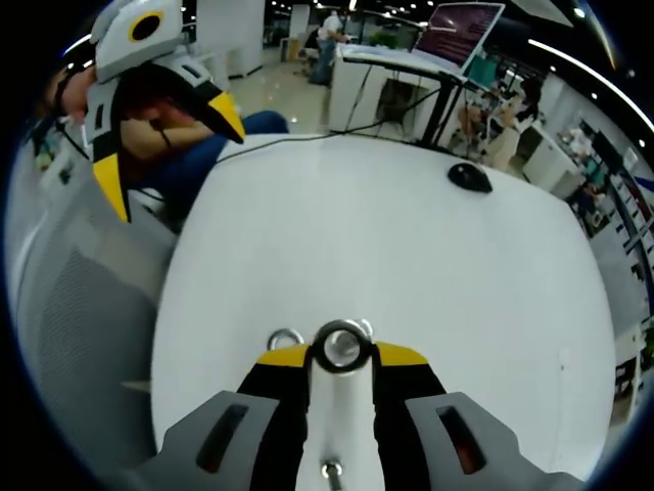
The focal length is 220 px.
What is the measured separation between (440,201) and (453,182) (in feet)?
0.252

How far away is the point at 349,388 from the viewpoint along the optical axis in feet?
0.553

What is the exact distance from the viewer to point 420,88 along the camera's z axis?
1407mm

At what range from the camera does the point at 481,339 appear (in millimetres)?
199

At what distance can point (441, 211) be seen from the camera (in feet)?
0.986

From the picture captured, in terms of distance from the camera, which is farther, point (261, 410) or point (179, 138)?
point (179, 138)

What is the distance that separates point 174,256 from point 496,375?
0.423m

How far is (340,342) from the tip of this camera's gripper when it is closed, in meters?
0.010

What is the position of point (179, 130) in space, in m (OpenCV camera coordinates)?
(-0.485, -0.375, 0.472)

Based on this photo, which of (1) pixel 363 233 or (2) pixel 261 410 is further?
(1) pixel 363 233

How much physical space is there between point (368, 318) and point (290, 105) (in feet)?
9.059

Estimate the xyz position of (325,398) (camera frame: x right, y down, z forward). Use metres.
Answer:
(-0.008, 0.132, 0.162)

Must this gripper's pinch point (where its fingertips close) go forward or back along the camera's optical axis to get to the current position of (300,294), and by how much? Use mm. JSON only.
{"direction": "forward", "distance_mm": 88}

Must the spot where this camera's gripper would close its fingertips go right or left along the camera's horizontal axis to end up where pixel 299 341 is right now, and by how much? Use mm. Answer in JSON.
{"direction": "left", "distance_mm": 36}

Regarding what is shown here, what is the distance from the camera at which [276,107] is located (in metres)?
2.145

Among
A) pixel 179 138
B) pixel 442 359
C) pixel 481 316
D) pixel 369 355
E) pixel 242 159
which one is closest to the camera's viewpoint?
pixel 369 355

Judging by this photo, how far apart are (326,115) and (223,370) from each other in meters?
2.510

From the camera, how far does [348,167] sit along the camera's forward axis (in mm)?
329

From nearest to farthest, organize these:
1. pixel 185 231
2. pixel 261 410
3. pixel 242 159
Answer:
1. pixel 261 410
2. pixel 185 231
3. pixel 242 159

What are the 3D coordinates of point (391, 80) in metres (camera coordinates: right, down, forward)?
(0.540, -1.595, 1.526)

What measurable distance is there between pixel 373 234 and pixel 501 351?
0.229 metres

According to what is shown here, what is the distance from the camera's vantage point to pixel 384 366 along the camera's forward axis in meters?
0.079

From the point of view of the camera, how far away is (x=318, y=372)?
17.4 centimetres

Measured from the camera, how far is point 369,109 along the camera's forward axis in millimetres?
1698

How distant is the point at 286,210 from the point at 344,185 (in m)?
0.094

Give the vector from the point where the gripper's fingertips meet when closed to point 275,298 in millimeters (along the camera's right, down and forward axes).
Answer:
(-63, -14, 83)

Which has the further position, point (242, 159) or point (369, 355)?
point (242, 159)
